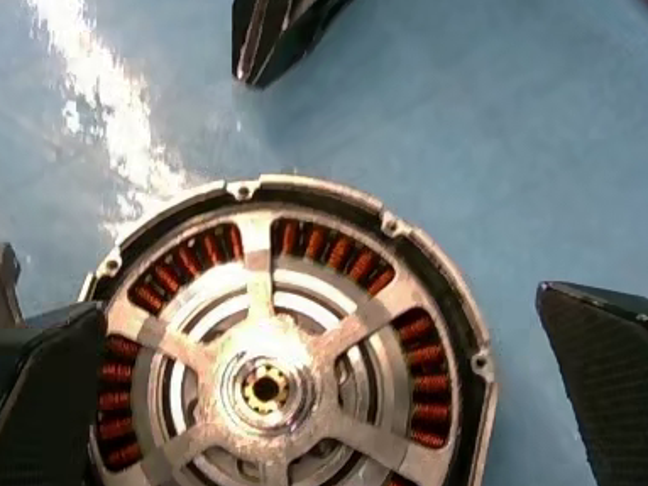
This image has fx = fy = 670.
What's the straight distance from point (92, 29) over to point (126, 271)? Give it in metres. about 0.089 m
From the camera, how far is point (461, 353)? Give it in metres. about 0.130 m
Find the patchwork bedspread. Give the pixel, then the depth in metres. patchwork bedspread not found
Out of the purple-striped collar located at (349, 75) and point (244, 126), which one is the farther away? no purple-striped collar in this image
